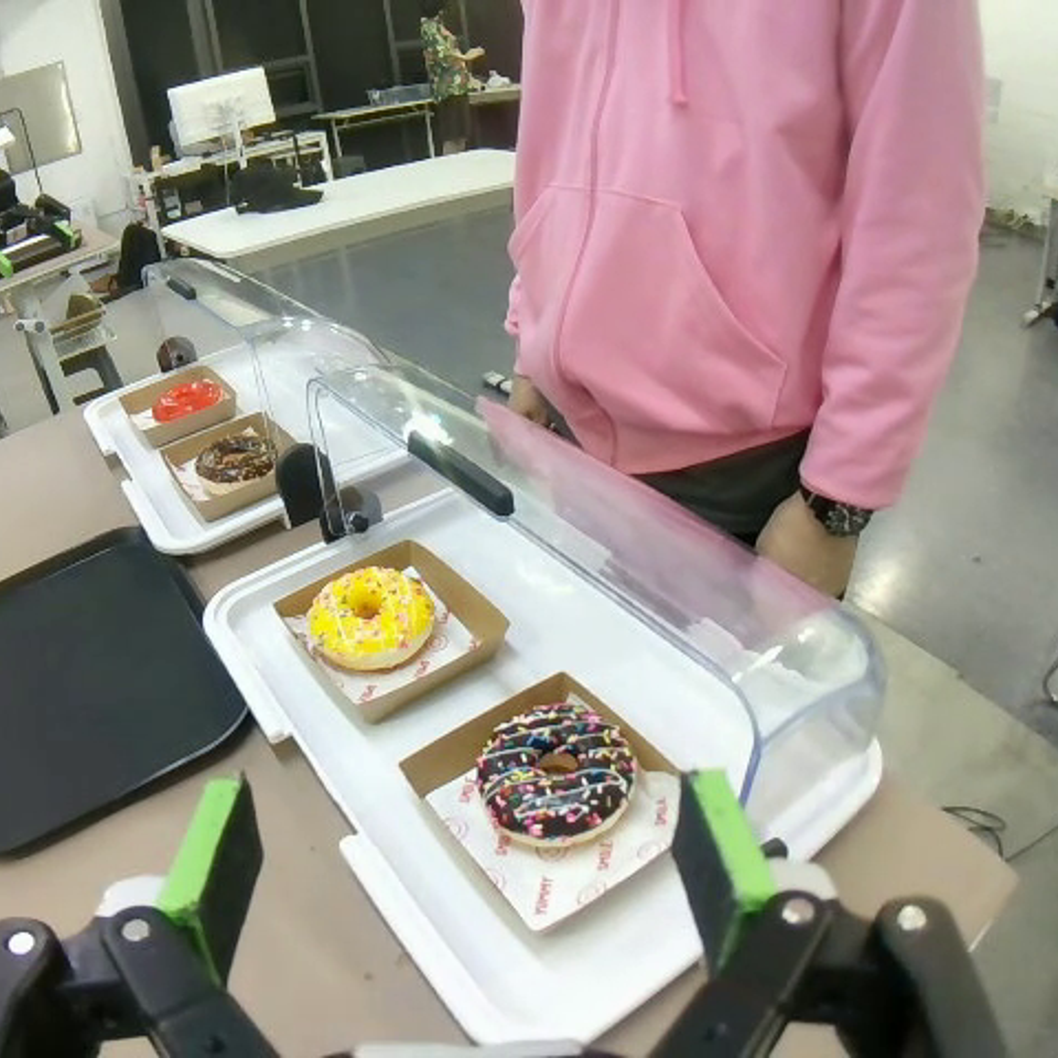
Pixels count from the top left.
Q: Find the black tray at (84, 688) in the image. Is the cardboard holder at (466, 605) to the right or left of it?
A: Right
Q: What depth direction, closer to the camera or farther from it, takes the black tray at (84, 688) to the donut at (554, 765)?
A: Closer
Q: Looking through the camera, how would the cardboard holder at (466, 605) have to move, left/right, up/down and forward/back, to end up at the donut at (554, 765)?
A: Right 4.3 cm, then down 8.4 cm, then back 14.5 cm
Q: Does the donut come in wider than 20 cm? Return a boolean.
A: False
